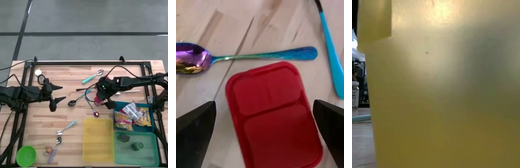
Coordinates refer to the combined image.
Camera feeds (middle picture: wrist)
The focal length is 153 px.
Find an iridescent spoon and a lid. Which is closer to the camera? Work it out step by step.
Iridescent spoon: at (181, 59), depth ≈ 15.0 cm
Lid: at (273, 114), depth ≈ 8.9 cm
Depths: 8.9 < 15.0
Answer: lid
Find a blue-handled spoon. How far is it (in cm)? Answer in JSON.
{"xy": [334, 55], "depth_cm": 18.5}
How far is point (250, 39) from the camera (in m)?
0.18
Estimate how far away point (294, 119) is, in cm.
9.0
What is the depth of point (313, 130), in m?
0.09
